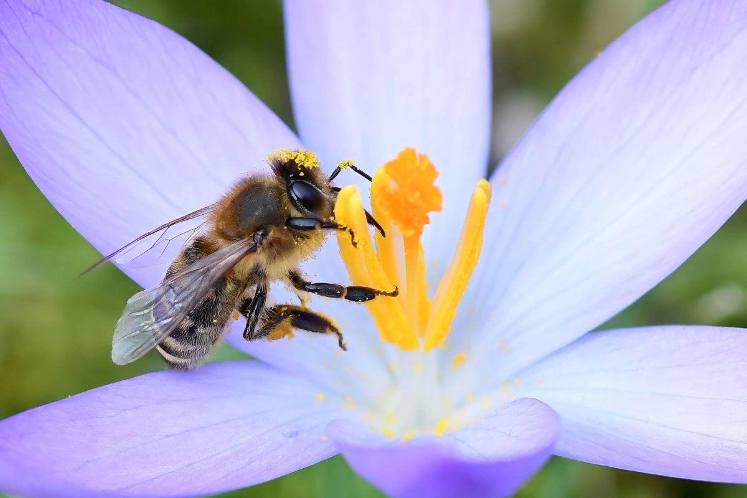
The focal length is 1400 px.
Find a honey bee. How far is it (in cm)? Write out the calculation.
Position in the image: (241, 266)
Endpoints: (116, 363), (362, 172)
Size in pixels = √((362 - 116)² + (363 - 172)²) = 311 px
Real size ≈ 1.4 cm
Distance = focal length × real size / size in pixels = 1400 × 1.4 / 311 = 6.3 cm
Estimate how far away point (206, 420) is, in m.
0.064
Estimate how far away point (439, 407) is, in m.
0.070
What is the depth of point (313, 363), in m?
0.071
